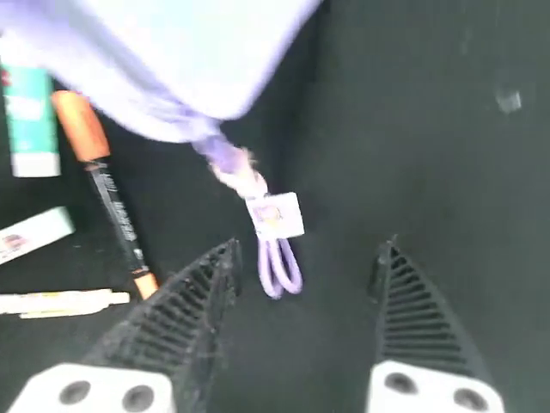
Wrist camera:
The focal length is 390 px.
Query: What's the distance from my viewpoint to pixel (514, 83)?
Result: 31.5cm
Query: How far does the camera sit from pixel (235, 338)?
Result: 26.2cm
Query: Pixel (46, 290) or pixel (433, 242), farther from camera?
Result: pixel (433, 242)
Query: Would you say pixel (152, 282) or pixel (337, 381) is farther from the camera?
Result: pixel (337, 381)
Query: What's the camera depth reading for pixel (193, 247)?
Result: 25.5cm
